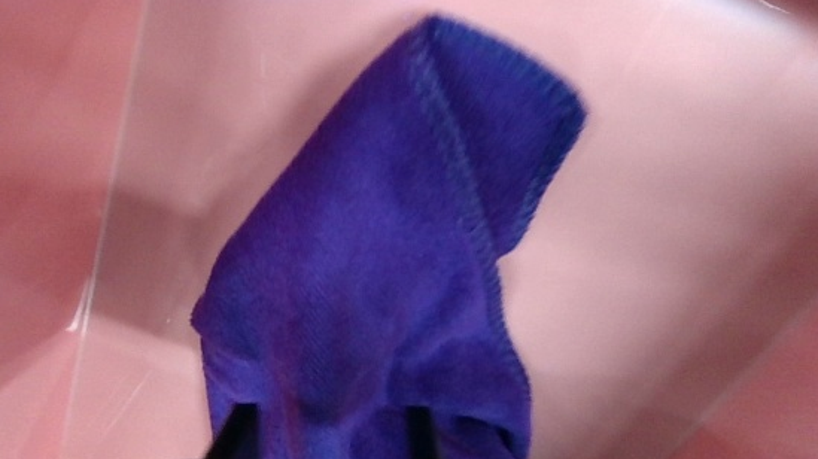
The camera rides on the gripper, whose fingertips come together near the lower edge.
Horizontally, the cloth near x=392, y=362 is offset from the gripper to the right.
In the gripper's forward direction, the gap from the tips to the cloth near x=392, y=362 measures 1.8 centimeters.
